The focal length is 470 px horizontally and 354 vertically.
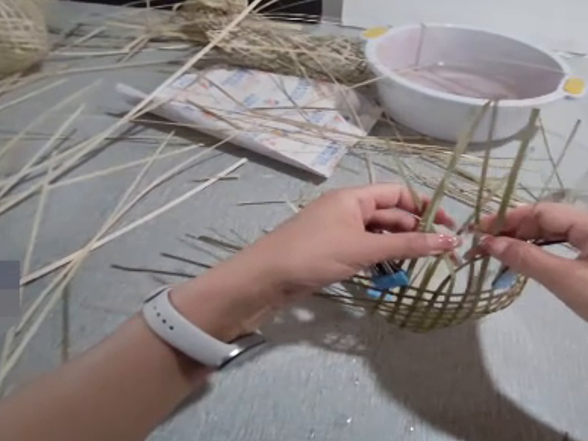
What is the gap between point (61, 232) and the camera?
496 mm

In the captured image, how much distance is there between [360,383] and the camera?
14.71 inches

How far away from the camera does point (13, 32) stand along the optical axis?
63.6cm

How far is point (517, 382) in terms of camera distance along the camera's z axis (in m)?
0.364

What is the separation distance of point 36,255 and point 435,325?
354 mm

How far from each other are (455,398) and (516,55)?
56.3cm

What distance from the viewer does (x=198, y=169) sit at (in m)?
0.562

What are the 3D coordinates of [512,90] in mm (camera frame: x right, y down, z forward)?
(328, -259, 645)

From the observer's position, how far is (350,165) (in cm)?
54.9

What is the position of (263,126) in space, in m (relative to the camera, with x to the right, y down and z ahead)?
(-0.035, -0.160, 0.613)

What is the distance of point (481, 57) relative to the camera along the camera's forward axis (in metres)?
0.630

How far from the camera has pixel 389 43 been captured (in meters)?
0.656

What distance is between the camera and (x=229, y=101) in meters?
0.653

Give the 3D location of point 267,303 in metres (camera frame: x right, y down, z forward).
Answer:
(-0.011, 0.057, 0.270)

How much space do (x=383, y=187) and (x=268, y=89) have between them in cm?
44.9
